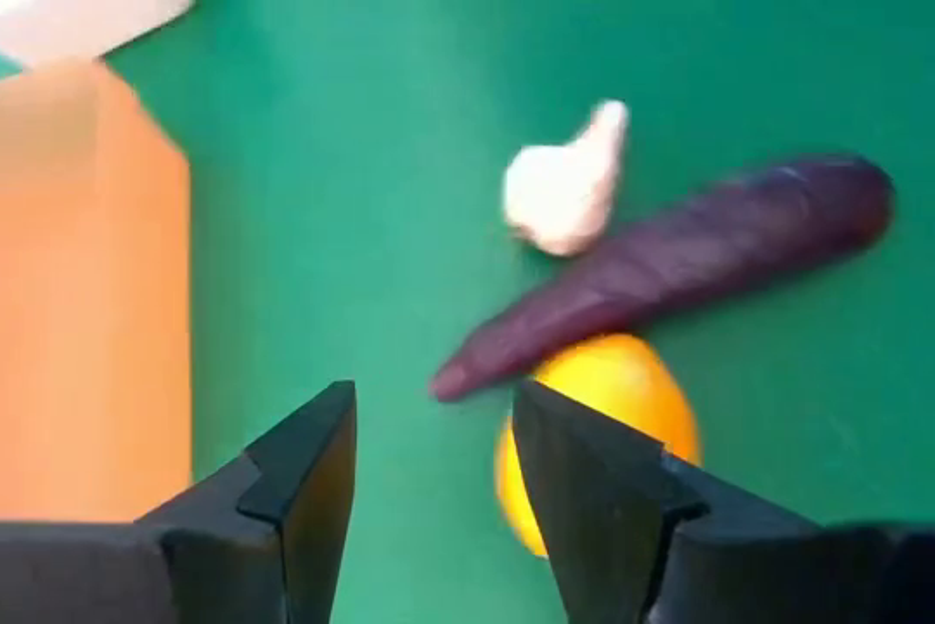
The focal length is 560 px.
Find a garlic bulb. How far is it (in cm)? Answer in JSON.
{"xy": [561, 175], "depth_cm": 19.7}
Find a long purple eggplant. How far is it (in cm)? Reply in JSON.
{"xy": [788, 217], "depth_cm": 17.0}
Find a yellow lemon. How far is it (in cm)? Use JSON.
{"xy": [612, 373], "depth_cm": 17.5}
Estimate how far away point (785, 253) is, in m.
0.173
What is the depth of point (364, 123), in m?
0.260
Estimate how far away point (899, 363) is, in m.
0.186
